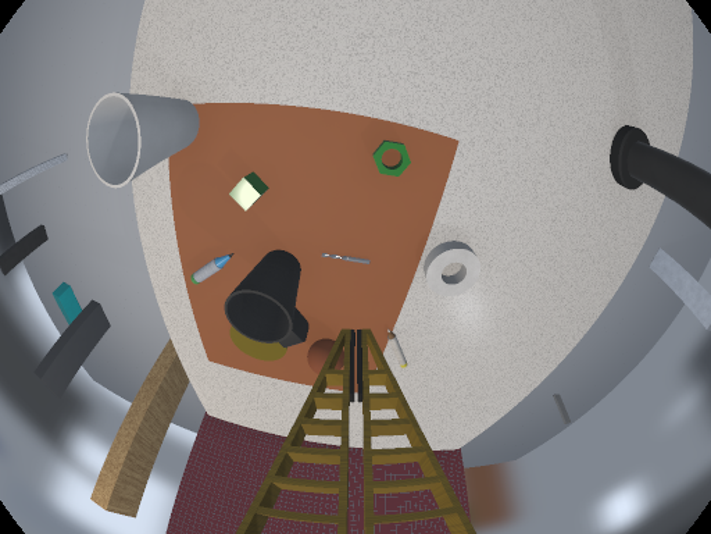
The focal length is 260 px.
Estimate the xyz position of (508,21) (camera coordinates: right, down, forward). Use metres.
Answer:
(0.156, -0.250, 0.152)

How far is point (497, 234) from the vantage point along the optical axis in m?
0.287

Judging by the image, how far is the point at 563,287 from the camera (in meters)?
0.325

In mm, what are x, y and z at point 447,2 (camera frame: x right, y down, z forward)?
(89, -256, 152)

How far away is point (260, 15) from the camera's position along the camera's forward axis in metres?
0.166

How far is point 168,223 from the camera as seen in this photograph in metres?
0.297

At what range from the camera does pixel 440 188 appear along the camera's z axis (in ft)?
0.862

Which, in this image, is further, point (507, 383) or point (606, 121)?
point (507, 383)

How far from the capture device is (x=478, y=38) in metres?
0.170

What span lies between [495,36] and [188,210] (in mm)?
405

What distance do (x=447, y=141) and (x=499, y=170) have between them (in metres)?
0.068

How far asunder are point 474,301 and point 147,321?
2.426 m

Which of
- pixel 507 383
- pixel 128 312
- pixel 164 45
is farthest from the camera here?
pixel 128 312

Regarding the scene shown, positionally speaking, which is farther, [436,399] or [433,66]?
[436,399]

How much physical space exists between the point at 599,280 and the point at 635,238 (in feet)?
0.346

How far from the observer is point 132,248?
133.7 centimetres

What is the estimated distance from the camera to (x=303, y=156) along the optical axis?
25.1 centimetres
